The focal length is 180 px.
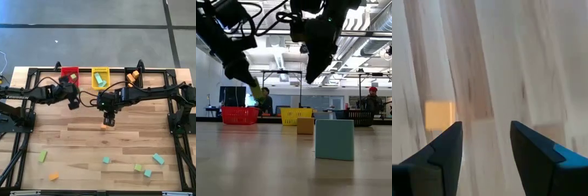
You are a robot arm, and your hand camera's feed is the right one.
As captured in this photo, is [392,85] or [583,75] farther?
[583,75]

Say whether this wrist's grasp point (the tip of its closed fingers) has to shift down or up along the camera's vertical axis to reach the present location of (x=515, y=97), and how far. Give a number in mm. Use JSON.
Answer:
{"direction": "up", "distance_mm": 20}

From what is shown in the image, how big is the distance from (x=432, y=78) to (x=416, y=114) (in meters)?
0.048

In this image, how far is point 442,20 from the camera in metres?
0.212

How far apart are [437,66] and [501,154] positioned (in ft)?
0.440

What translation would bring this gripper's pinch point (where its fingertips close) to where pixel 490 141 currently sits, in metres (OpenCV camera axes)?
(0.001, 0.035, 0.108)

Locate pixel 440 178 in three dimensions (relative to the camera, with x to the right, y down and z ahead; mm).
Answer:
(-16, 27, 56)

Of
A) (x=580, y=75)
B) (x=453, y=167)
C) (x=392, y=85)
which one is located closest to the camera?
(x=453, y=167)

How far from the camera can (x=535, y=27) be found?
0.727ft

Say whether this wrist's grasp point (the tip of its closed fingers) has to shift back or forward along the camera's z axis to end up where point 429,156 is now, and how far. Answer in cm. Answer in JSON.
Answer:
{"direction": "back", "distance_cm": 4.8}

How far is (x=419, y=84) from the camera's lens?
0.209 m

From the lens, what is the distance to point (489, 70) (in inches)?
8.54

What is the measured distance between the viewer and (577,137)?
0.743 ft

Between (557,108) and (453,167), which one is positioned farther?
(557,108)

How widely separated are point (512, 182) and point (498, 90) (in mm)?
115

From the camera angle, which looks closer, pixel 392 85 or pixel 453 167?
pixel 453 167

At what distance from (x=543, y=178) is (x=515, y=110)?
0.152 meters

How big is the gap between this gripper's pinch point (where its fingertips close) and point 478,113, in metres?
0.107

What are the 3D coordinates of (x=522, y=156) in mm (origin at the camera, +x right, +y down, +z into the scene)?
(16, 29, 87)

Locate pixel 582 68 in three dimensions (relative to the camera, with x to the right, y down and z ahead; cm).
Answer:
(11.2, -3.6, 22.7)

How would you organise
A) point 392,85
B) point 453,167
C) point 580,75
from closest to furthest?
1. point 453,167
2. point 392,85
3. point 580,75

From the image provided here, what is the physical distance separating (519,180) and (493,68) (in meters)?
0.141

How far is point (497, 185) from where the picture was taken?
21.8cm

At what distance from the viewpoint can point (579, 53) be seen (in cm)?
22.6

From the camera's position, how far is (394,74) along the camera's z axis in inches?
8.13

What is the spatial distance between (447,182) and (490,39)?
185 millimetres

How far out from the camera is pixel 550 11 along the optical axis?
0.732ft
